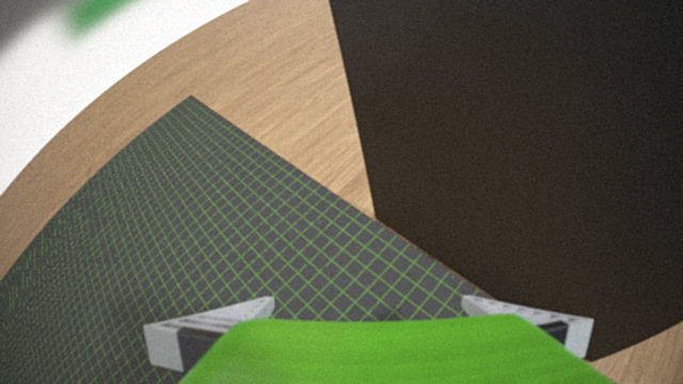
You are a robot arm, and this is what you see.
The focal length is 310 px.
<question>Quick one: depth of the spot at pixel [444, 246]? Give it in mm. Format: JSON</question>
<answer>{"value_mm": 892}</answer>
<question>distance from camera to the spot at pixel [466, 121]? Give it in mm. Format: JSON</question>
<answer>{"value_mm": 518}</answer>
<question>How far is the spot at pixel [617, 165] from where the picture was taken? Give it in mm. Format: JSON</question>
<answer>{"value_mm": 326}</answer>
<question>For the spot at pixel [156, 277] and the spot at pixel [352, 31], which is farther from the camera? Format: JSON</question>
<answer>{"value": "spot at pixel [352, 31]"}</answer>
